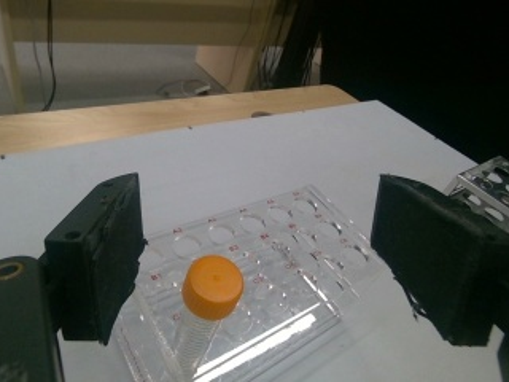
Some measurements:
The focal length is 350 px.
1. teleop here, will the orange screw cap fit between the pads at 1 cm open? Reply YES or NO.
NO
